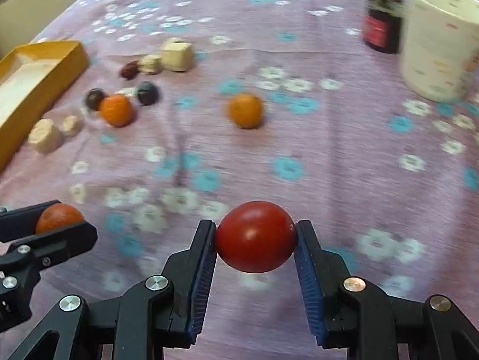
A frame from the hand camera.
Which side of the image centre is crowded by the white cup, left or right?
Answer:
right
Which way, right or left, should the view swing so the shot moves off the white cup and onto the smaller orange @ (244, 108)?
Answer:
left
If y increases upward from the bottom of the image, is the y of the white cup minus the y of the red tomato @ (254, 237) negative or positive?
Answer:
positive
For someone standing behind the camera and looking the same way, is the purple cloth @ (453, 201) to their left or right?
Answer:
right
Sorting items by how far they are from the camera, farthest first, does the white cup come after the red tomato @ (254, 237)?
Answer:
no
